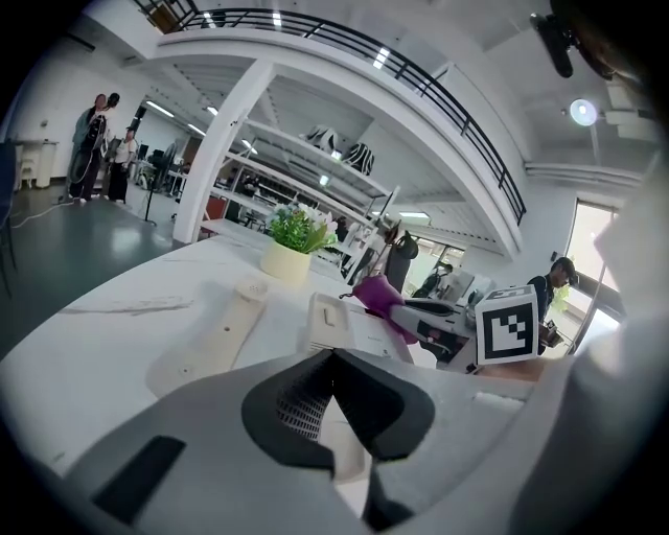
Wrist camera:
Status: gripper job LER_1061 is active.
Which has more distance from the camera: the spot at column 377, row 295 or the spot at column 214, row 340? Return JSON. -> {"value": "spot at column 377, row 295"}
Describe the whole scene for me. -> A gripper with dark jaws reaches over a white marbled table holding a flower pot and some pale objects, with a purple item and a black-and-white marker cube to the right. Behind it is a large, bright indoor space with white shelving and an upper level with a black railing. A few people stand in the background on both sides.
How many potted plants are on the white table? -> One
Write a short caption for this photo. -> Gripper over a white table in a workshop
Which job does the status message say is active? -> LER_1061
